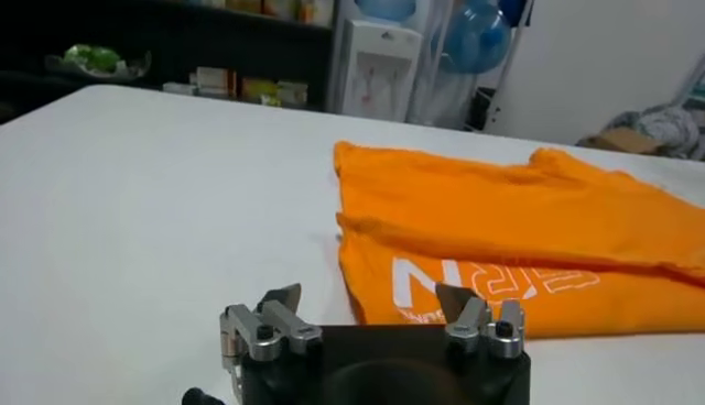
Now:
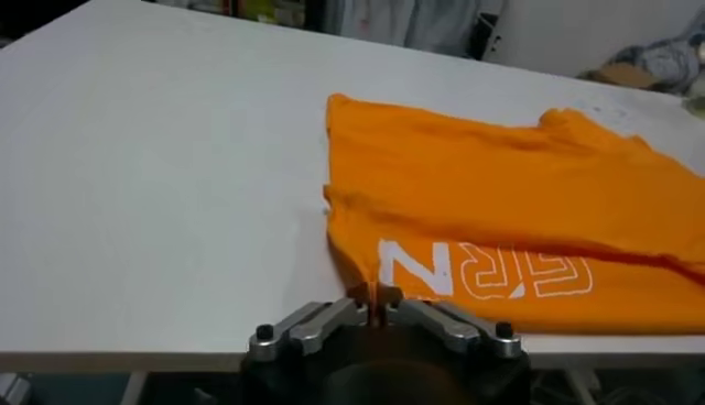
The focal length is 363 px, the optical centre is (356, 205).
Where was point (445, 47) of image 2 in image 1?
[446, 119]
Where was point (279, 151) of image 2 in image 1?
[280, 261]
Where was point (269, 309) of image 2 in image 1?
out of view
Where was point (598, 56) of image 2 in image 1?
[597, 122]
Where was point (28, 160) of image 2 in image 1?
out of view
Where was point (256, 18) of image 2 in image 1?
[259, 98]
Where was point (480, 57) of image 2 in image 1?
[482, 128]
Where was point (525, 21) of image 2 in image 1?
[522, 92]
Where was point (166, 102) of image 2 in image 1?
[143, 201]
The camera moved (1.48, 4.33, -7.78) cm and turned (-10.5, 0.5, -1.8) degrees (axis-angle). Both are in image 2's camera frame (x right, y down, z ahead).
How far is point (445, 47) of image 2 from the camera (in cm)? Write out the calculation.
In image 1: (446, 119)
Lens distortion: small
Without the rotation = (446, 119) rotated by (10.5, -0.5, 1.8) degrees = (452, 48)
Parallax in x = 452 - 445 = 7 px, too small to triangulate
Depth ≈ 205.0 cm
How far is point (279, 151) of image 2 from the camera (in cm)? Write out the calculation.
In image 1: (280, 261)
Lens distortion: small
Without the rotation = (280, 261) rotated by (10.5, -0.5, 1.8) degrees = (277, 192)
Parallax in y = 192 - 151 = 41 px
Pixels from centre = 192 - 205 = -13 px
Depth = (focal length * move down - pixels from centre * move ahead) / parallax = (363 * 4.33 - (-13) * (-7.78)) / 41 = (1571.79 - 101.14) / 41 = 1470.65 / 41 = 35.9 cm
